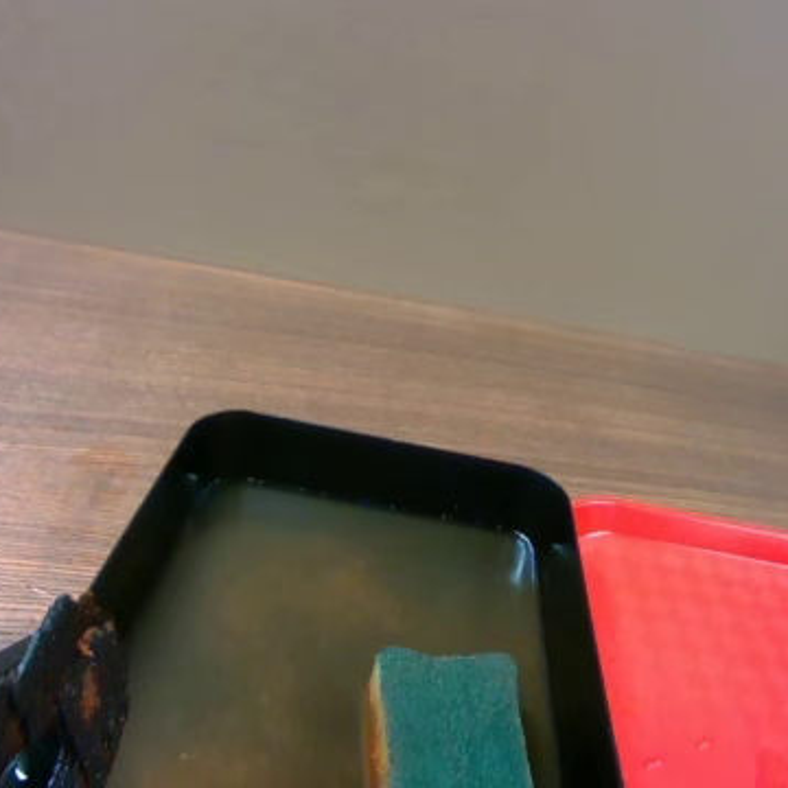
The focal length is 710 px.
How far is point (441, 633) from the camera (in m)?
0.308
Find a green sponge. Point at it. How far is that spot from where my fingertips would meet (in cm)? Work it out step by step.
Where the fingertips would meet: at (468, 649), depth ~ 9.5 cm
Green sponge: at (443, 699), depth ~ 24.9 cm
Ahead = object depth - fingertip depth = 24.9 - 9.5 = 15.4 cm
Right of the fingertips ~ -1.0 cm
Down from the fingertips ~ 7.2 cm
Distance = sqrt(ahead**2 + right**2 + down**2) = sqrt(15.4**2 + (-1.0)**2 + 7.2**2) = 17.0 cm
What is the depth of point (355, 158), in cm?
54.5
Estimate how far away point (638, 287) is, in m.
0.635
